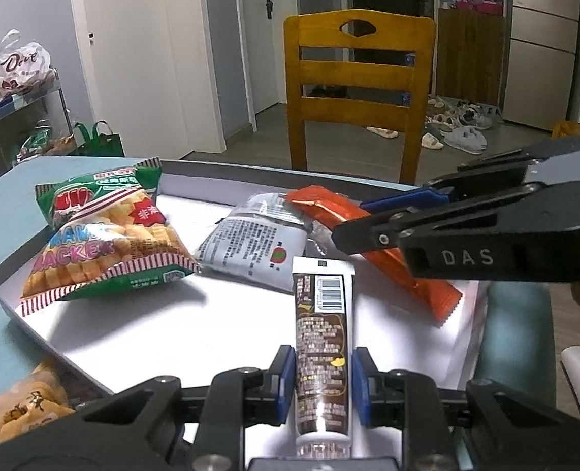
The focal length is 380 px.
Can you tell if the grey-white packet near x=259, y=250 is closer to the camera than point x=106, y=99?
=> Yep
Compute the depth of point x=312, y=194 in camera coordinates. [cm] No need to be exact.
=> 22
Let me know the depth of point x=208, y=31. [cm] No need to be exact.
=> 204
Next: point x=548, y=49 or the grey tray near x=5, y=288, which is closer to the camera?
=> grey tray near x=5, y=288
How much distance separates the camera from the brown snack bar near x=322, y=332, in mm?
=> 145
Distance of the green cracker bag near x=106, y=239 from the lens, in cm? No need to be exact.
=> 20
